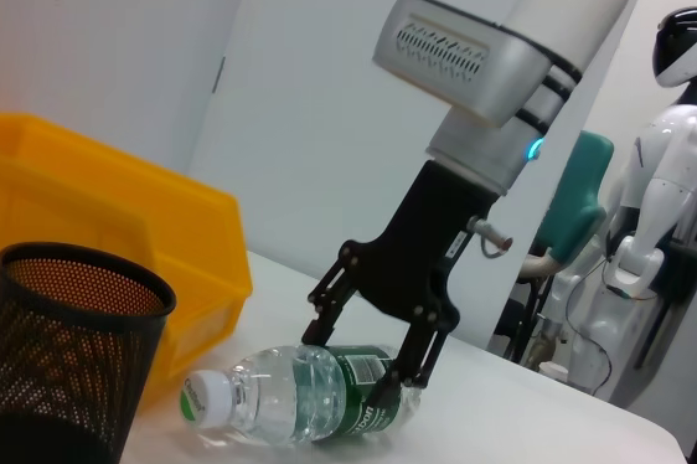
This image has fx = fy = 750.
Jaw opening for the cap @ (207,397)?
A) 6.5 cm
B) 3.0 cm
B) 3.0 cm
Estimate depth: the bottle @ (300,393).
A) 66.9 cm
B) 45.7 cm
B) 45.7 cm
